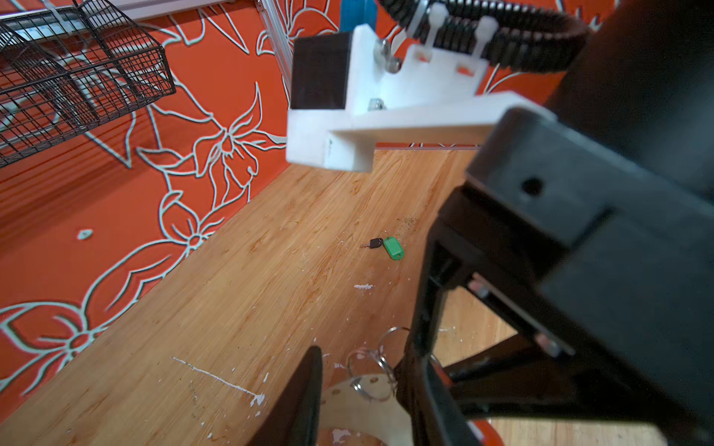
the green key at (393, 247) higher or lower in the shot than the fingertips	Higher.
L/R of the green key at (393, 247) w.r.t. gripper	Right.
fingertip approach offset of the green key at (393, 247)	10.8 inches.
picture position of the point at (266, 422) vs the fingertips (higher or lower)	Lower.
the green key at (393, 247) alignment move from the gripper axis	Right by 2.0 inches, then down by 5.4 inches.
